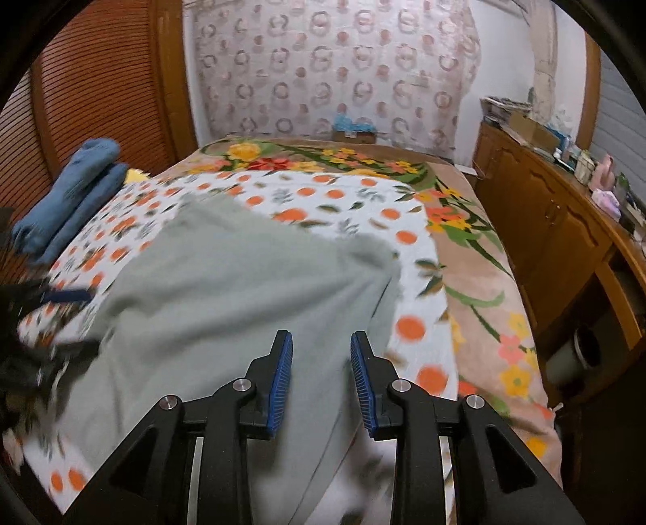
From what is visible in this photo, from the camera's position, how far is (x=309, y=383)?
14.5cm

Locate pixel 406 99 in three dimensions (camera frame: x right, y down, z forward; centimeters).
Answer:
(65.0, -131.3, 146.1)

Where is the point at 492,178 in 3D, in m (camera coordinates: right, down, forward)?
(1.213, -0.680, 1.368)

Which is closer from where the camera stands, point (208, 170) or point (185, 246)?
point (185, 246)

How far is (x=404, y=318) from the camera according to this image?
0.598 feet

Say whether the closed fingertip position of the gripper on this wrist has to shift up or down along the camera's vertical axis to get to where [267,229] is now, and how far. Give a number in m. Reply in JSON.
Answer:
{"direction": "up", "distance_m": 0.084}

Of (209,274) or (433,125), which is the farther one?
(433,125)

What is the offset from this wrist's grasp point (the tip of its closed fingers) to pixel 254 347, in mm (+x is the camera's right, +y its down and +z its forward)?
(-45, 12, 35)

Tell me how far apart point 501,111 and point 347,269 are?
193.5cm

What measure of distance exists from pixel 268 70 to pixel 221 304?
2.105m

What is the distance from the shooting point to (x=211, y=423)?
0.062m

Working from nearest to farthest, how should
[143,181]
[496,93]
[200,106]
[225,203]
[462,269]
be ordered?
[225,203]
[143,181]
[462,269]
[496,93]
[200,106]

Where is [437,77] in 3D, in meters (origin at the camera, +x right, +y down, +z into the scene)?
(0.866, -1.446, 1.258)

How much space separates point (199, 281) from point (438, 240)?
670mm

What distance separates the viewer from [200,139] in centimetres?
198.2

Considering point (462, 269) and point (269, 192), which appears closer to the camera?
point (269, 192)

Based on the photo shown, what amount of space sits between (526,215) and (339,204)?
4.384 ft

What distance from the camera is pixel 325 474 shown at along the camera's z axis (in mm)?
108

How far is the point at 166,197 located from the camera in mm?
333

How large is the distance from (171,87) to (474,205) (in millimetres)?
2284

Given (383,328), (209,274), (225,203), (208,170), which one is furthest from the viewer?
(208,170)

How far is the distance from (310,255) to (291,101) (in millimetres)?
1980

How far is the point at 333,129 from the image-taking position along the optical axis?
65.87 inches

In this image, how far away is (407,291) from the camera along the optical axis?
202 mm

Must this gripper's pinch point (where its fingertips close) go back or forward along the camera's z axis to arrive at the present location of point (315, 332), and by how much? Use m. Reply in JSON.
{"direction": "forward", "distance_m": 0.041}

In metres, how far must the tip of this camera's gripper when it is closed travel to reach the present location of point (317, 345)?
0.035

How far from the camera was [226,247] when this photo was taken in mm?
229
